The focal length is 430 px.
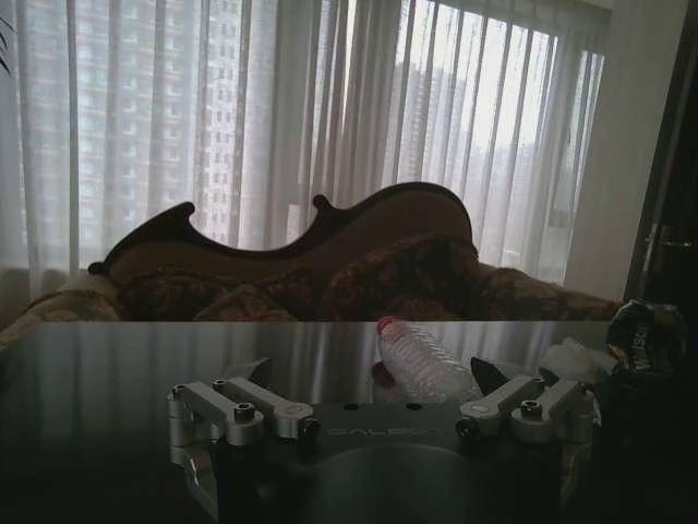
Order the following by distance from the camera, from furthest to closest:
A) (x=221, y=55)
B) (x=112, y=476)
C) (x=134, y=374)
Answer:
(x=221, y=55) > (x=134, y=374) > (x=112, y=476)

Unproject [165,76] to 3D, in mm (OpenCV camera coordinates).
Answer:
(-900, -930, 2089)

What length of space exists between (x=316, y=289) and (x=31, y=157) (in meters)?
1.49

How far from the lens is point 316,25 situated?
90.09 inches

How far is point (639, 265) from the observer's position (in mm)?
2116

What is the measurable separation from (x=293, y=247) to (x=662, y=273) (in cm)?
178.3

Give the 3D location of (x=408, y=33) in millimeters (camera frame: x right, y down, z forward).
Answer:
(341, -1355, 2477)

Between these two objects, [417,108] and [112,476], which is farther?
[417,108]

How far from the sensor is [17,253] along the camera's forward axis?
2.04 meters

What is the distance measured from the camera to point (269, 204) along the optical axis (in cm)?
238.1

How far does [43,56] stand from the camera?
6.296 feet

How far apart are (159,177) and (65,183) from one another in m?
0.42

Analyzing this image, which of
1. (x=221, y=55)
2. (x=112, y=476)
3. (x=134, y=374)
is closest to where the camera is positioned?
(x=112, y=476)

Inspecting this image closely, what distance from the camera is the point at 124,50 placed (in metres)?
2.01

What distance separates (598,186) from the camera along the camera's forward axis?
92.98 inches

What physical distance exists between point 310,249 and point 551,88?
212.9 centimetres

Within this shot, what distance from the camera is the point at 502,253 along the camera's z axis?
9.691 ft

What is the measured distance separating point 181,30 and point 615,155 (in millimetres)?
2306

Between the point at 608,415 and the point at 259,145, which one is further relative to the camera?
the point at 259,145

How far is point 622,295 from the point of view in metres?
2.21

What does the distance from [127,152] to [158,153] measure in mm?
143

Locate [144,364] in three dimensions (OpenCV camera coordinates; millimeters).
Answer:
(-211, 100, 442)

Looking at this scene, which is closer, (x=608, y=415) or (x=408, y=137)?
(x=608, y=415)
